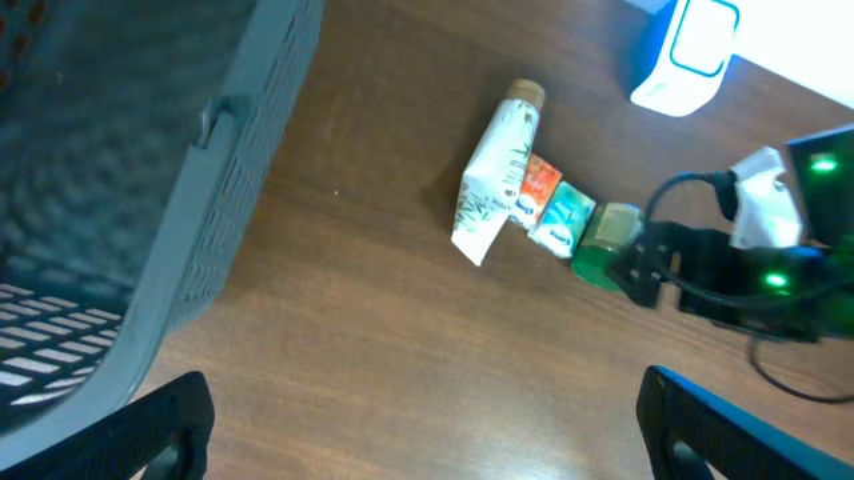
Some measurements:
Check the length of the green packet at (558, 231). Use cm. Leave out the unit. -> 7.5
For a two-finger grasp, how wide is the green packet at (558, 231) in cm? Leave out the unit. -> 5.0
